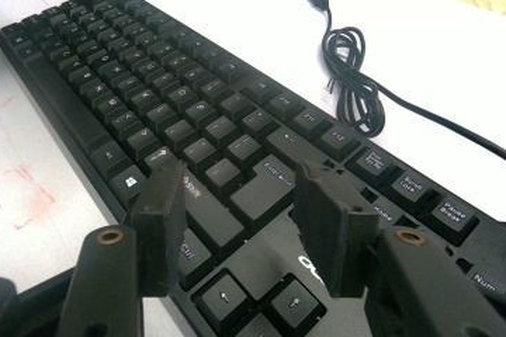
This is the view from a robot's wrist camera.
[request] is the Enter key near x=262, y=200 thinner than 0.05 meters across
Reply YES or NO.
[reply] YES
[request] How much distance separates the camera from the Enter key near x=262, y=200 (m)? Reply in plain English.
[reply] The range from the camera to the Enter key near x=262, y=200 is 0.142 meters.
